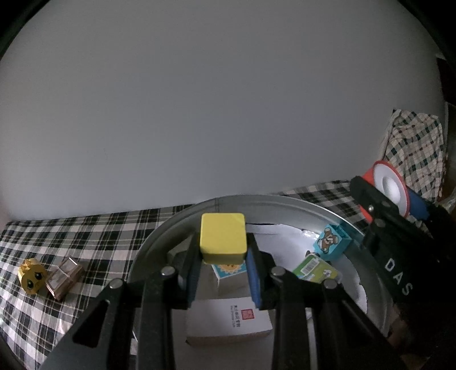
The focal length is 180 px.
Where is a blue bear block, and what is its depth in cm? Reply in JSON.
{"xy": [333, 240], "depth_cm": 17.9}
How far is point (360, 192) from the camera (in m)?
0.102
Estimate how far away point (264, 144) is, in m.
0.330
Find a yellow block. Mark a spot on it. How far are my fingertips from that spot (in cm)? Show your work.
Where the fingertips would meet: pixel (222, 239), depth ≈ 13.1 cm
Yellow block: pixel (222, 236), depth ≈ 10.6 cm
Forward = object depth - fingertip depth = 10.6 - 13.1 = -2.5 cm
Right of the fingertips ≈ 0.0 cm
Down from the fingertips ≈ -0.8 cm
Distance = sqrt(forward^2 + right^2 + down^2) = sqrt((-2.5)^2 + 0.0^2 + (-0.8)^2) = 2.6 cm
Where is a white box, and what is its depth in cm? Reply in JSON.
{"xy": [214, 321], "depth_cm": 12.4}
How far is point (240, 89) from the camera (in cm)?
26.6
